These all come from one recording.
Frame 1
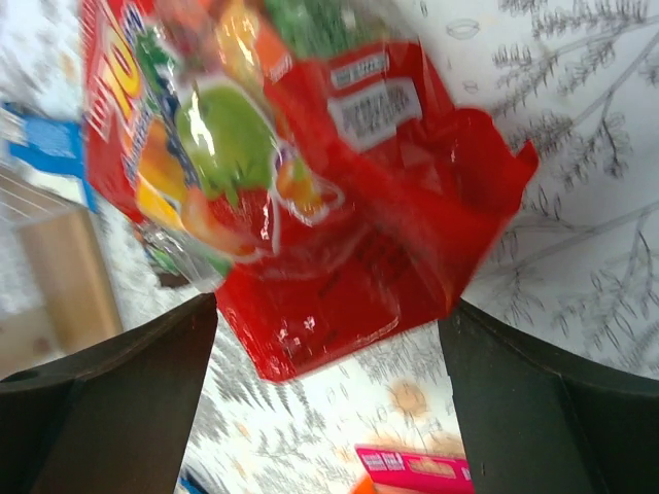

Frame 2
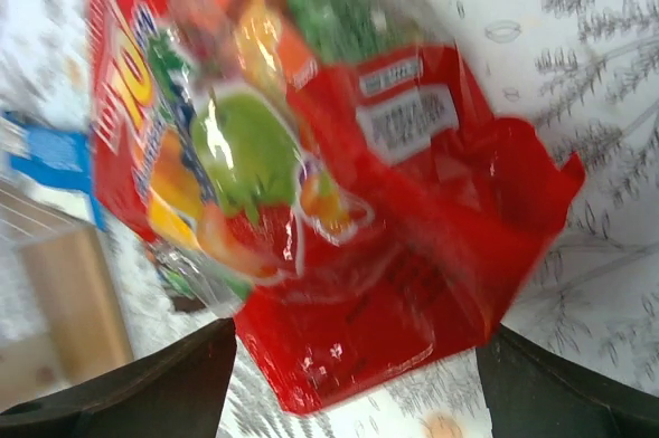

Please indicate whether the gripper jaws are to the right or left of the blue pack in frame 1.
right
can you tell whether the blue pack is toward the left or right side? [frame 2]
left
